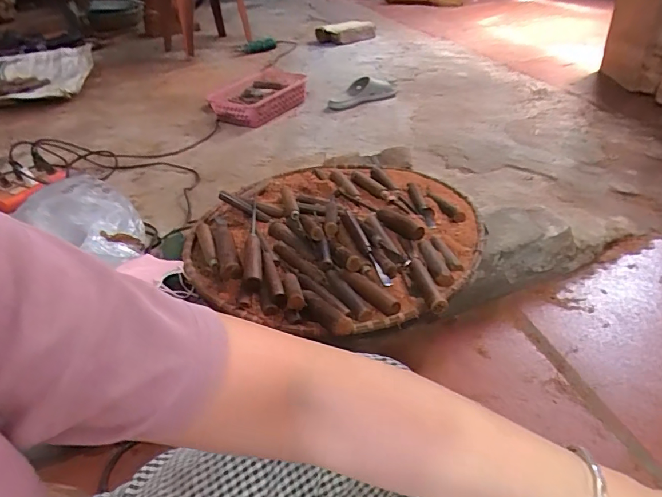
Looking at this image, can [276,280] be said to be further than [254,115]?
No

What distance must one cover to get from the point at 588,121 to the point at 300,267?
1.177 m

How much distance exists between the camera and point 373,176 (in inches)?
38.43

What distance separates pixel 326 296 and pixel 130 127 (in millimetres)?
1249

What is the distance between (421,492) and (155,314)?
0.195 meters

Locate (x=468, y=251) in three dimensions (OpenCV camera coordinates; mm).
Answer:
(222, 5, 704)

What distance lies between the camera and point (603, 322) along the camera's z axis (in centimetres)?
71.9

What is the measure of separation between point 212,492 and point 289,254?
1.334 ft

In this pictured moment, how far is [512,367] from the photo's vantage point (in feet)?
2.170

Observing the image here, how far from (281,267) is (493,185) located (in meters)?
0.609

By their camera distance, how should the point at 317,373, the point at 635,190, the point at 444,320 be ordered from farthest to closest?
the point at 635,190 > the point at 444,320 > the point at 317,373

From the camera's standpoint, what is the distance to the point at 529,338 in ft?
2.313

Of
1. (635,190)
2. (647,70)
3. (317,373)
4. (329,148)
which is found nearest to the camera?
(317,373)

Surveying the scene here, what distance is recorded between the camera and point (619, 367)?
0.650 meters

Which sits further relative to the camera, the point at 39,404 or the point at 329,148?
the point at 329,148

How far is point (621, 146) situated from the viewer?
1.209 meters

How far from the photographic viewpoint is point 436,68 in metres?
2.004

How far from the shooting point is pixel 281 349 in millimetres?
271

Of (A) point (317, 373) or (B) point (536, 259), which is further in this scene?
(B) point (536, 259)

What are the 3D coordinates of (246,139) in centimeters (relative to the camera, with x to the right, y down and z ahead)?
(-26.4, -34.0, 136.3)

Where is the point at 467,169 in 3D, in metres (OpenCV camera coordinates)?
(0.355, -0.205, 1.136)

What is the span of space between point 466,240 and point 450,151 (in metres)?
0.542

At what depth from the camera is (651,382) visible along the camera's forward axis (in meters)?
0.623
